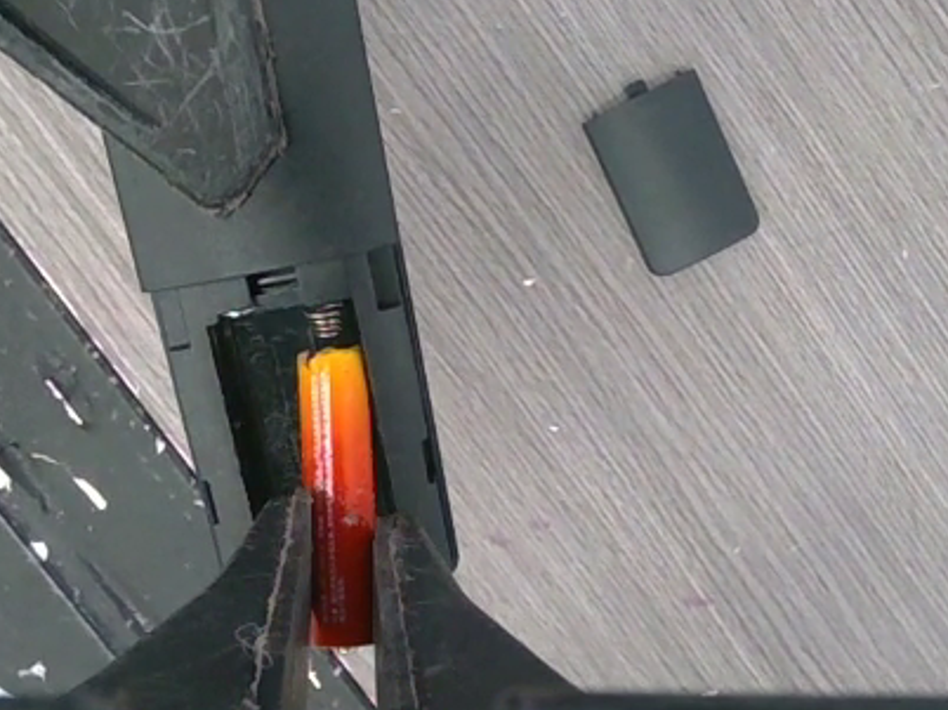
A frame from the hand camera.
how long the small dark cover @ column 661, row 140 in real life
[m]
around 0.060 m
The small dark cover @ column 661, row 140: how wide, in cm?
around 3.8 cm
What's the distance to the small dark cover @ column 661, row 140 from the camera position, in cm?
around 32.1 cm
